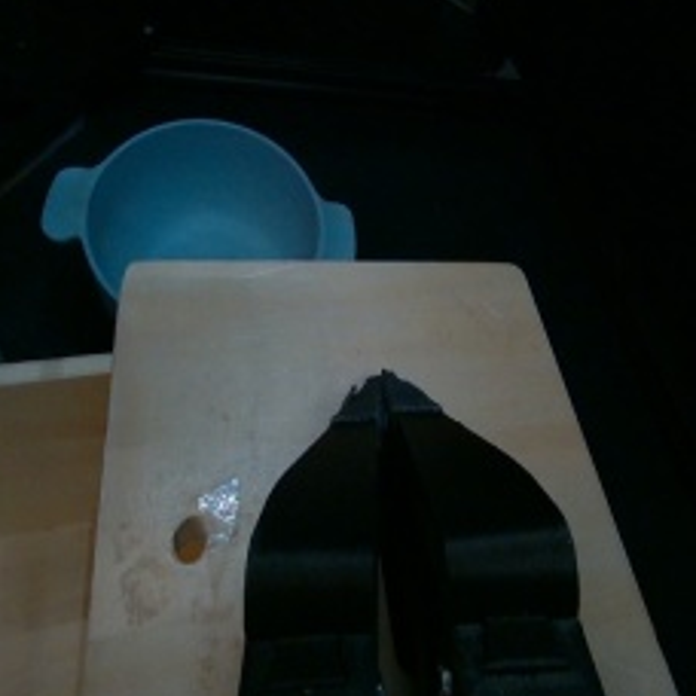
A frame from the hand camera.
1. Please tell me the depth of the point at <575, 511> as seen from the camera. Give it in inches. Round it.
5 inches
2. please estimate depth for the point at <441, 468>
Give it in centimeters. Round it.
9 centimeters
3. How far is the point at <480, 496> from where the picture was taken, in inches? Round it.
3 inches
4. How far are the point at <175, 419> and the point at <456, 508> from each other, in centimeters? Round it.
8 centimeters
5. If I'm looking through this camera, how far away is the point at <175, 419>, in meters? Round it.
0.13 meters
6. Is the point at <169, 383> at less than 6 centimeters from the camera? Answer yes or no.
no
